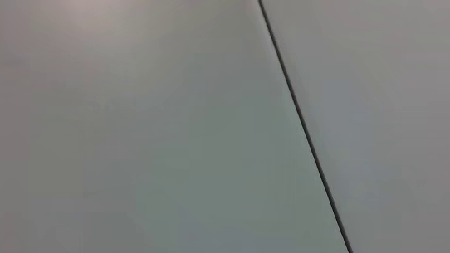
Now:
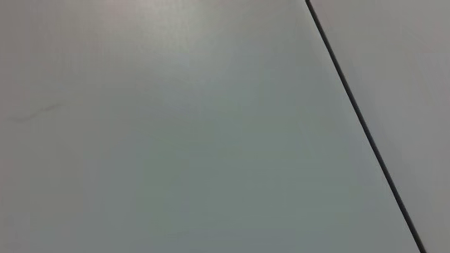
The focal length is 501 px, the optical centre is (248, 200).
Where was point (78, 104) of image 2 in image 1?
[45, 64]
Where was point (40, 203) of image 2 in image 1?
[2, 148]
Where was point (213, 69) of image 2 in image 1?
[177, 52]
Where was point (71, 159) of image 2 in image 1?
[36, 112]
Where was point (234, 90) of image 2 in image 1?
[194, 73]
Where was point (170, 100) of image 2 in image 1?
[135, 73]
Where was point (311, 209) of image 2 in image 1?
[254, 178]
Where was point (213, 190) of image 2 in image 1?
[171, 154]
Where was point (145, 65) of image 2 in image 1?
[113, 39]
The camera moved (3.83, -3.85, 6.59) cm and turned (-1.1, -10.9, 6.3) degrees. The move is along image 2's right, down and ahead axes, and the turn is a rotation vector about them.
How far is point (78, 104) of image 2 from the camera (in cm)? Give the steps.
Same point in image 1: (45, 64)
Lens distortion: small
With the camera's turn undone = (45, 64) rotated by (1.1, 10.9, -6.3) degrees = (135, 79)
Shift in x = 135 − 78 = 57 px
Pixels from centre = 135 − 248 = -113 px
Depth = (focal length × move right − pixels from centre × move ahead) / shift = (501 × 3.83 − (-113) × 6.59) / 57 = (1918.83 − (-744.67)) / 57 = 2663.5 / 57 = 46.7 cm
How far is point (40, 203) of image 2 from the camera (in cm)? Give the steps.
Same point in image 1: (2, 148)
Lens distortion: small
With the camera's turn undone = (2, 148) rotated by (1.1, 10.9, -6.3) degrees = (107, 163)
Shift in x = 107 − 40 = 67 px
Pixels from centre = 107 − 248 = -141 px
Depth = (focal length × move right − pixels from centre × move ahead) / shift = (501 × 3.83 − (-141) × 6.59) / 67 = (1918.83 − (-929.19)) / 67 = 2848.02 / 67 = 42.5 cm
